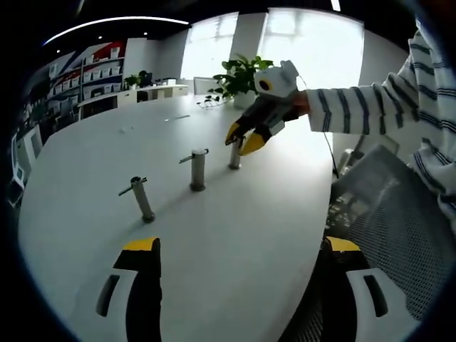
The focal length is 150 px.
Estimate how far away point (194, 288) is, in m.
0.114
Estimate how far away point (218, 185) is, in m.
0.252
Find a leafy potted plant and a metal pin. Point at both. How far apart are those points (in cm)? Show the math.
Leafy potted plant: pixel (236, 83), depth ≈ 74.9 cm
Metal pin: pixel (235, 159), depth ≈ 29.5 cm
Gap in the image plane ≈ 48.7 cm
Depth gap = 74.9 − 29.5 = 45.4 cm
Straight-line distance = √(gap in the image plane² + depth gap²) = √(48.7² + 45.4²) = 66.6 cm
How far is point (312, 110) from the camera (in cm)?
27.2
